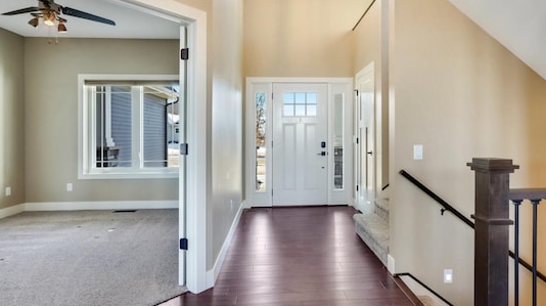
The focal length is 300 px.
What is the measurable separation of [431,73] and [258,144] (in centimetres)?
319

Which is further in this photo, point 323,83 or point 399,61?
point 323,83

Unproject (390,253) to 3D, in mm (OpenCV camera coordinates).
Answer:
(1064, 905, 2713)

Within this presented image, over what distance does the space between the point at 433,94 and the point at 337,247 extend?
6.08ft

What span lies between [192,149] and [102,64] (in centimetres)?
369

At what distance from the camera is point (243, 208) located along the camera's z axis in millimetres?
5177

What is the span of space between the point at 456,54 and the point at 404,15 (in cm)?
59

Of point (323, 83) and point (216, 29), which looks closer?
point (216, 29)

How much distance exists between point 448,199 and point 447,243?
390 mm

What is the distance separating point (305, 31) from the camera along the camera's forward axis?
515cm

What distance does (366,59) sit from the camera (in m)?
4.35

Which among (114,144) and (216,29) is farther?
(114,144)

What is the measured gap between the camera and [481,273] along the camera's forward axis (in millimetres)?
1520

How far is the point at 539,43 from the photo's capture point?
2345 mm

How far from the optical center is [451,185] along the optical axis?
2.63 m

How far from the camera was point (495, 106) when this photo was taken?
8.62 ft

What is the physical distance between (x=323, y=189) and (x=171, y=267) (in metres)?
3.08

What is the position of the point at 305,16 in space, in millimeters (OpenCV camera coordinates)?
(563, -2344, 5145)

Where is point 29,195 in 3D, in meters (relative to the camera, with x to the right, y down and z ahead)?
(-3.89, 0.68, 5.08)

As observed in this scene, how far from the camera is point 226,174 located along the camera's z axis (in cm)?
343

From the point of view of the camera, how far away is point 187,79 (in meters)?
2.40
